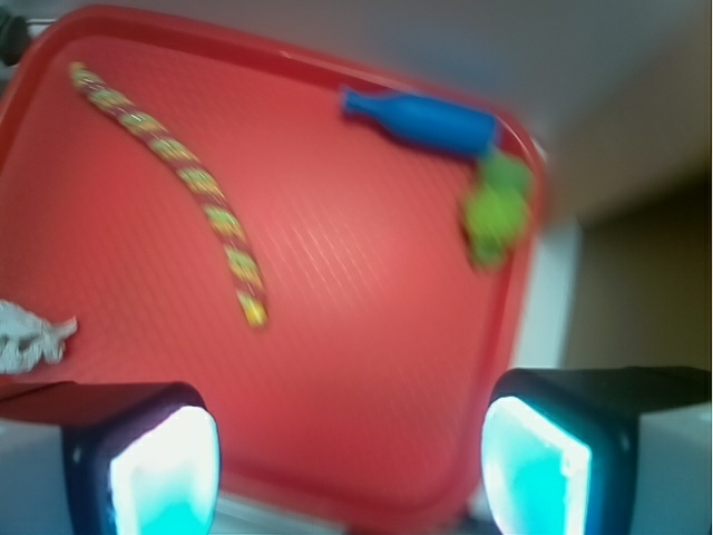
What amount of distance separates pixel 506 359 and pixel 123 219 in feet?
0.923

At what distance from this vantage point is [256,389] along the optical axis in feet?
0.794

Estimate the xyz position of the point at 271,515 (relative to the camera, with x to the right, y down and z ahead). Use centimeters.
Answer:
(-4.4, 15.7, 23.0)

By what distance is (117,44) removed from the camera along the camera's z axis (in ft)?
0.879

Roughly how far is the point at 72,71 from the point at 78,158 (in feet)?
0.241

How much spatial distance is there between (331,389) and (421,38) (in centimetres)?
24.1

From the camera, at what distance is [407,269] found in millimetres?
258

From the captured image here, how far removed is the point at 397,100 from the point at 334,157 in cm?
5.8

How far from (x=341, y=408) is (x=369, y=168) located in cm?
16.8

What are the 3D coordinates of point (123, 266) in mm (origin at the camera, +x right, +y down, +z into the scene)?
(-148, -4, 246)

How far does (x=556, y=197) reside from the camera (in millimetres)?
249

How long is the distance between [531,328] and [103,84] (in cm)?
36.1

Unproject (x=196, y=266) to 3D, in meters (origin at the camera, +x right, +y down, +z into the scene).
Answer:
(-0.097, -0.004, 0.249)

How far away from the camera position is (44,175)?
0.822 ft

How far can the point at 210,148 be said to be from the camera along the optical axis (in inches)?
10.26

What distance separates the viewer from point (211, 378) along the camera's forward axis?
241 mm

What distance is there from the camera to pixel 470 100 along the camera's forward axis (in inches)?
10.33

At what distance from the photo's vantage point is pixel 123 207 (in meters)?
0.251
